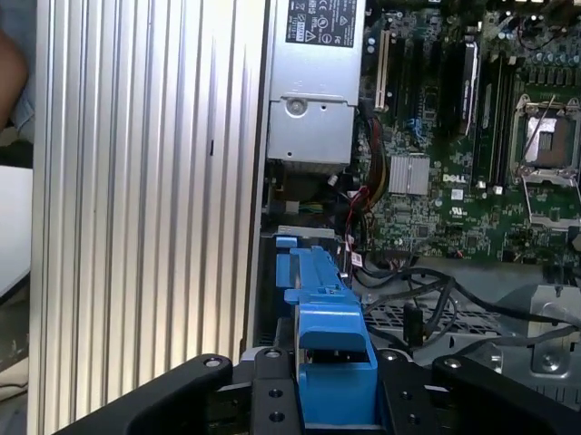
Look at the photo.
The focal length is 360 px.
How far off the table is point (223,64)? 0.0 inches
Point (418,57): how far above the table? 1.3 inches
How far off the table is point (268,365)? 13.9 inches
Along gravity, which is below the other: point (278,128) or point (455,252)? point (455,252)
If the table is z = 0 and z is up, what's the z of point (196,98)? 0.0 inches
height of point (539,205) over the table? 1.1 inches
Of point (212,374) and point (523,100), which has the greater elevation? point (212,374)
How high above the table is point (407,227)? 1.1 inches
